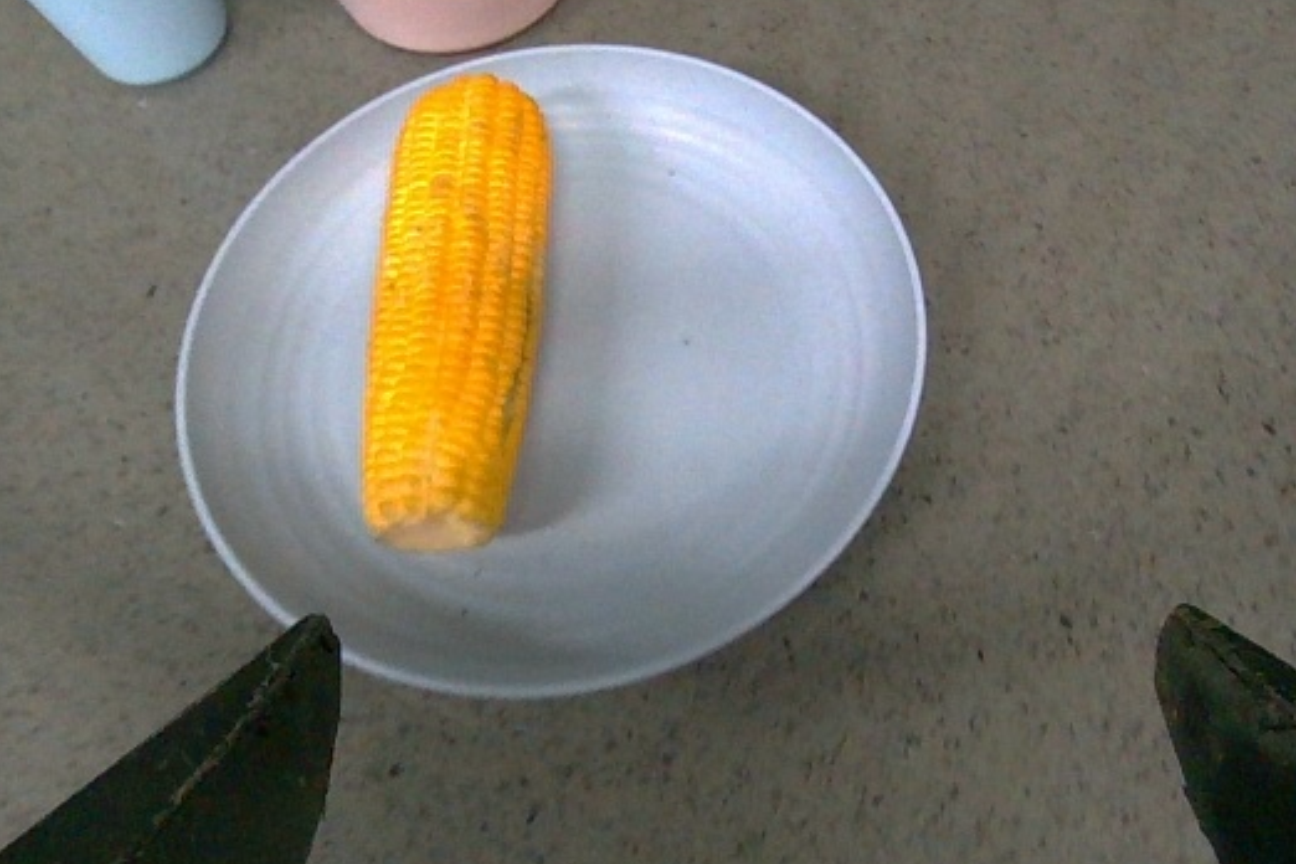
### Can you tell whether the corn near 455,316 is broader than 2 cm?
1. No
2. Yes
2. Yes

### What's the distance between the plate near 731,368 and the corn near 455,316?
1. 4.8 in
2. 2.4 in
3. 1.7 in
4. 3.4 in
4. 3.4 in

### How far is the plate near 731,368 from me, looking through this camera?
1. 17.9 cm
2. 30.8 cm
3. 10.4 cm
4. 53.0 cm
2. 30.8 cm

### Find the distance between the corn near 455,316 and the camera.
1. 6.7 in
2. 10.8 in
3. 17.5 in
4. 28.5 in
2. 10.8 in

